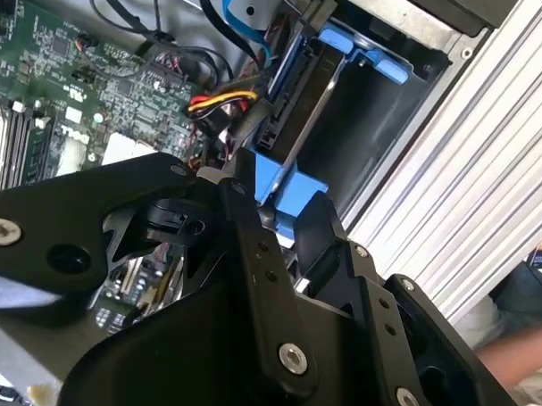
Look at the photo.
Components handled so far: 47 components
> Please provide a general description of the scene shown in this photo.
The photo looks down past a black gripper into what appears to be an opened piece of computer equipment. A green circuit board and several cables are visible on the left, and bright blue parts surround a dark slot near the centre. A ridged, light-coloured surface runs along the right side, with part of a person's arm at the edge.
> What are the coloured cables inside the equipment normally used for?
Carrying electrical power or signals.
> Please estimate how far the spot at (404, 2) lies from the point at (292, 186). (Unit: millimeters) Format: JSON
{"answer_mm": 103}
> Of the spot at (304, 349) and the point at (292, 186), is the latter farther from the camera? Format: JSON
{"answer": true}
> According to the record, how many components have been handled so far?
47 components.
